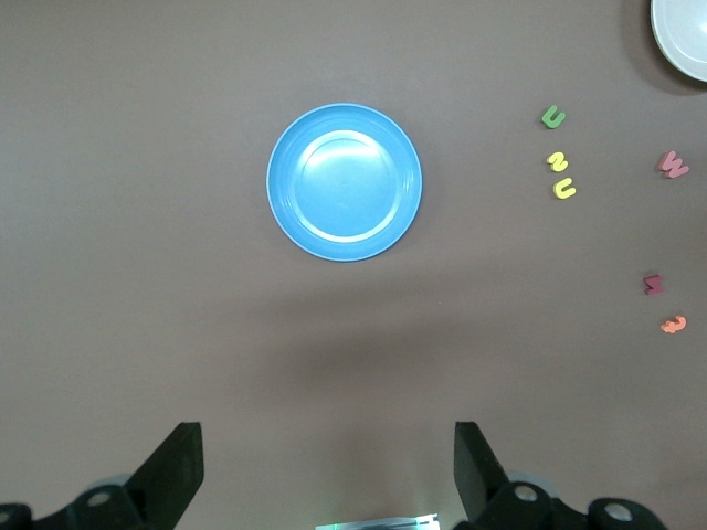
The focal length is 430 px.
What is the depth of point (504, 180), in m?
0.564
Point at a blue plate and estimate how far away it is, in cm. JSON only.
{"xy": [345, 173], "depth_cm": 55.9}
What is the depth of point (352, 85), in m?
0.542
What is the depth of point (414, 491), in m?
0.655
